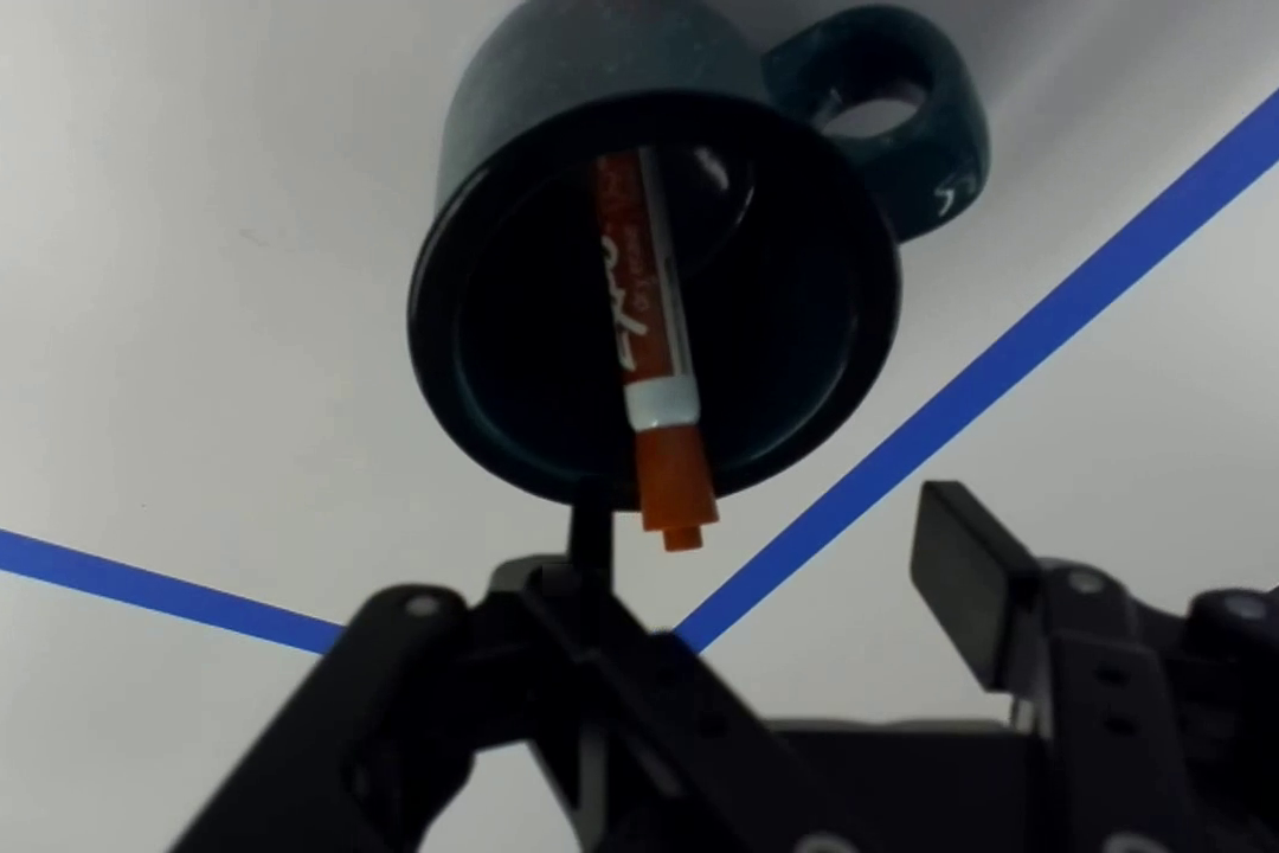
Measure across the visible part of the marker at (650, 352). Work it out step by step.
Real span ≈ 1.6 cm
Edges: (619, 357), (689, 346)
Apparent span = sqrt((689 - 619)^2 + (357 - 346)^2) = 71 px
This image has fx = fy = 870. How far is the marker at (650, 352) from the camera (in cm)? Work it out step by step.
Distance from the camera = focal length * real span / apparent span = 870 * 1.6 / 71 = 19.6 cm
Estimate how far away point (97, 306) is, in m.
0.262
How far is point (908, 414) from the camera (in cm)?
33.3
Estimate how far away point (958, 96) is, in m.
0.181
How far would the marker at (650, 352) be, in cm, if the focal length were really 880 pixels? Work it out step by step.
Distance from the camera = focal length * real span / apparent span = 880 * 1.6 / 71 = 19.8 cm
